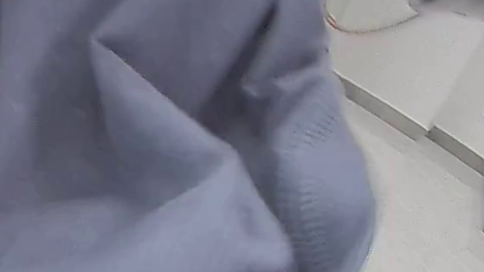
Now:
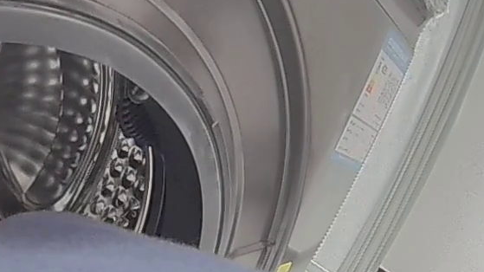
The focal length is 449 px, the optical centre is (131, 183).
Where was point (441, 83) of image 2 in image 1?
out of view
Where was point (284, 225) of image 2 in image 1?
out of view
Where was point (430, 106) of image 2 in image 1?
out of view
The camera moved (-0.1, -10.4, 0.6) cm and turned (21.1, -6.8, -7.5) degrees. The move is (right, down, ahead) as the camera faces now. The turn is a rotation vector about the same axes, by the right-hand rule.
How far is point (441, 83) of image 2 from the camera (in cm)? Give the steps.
Same point in image 1: out of view, so can't triangulate
Estimated depth ≈ 172.7 cm
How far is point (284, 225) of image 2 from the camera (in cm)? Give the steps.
Same point in image 1: out of view, so can't triangulate
Estimated depth ≈ 33.5 cm
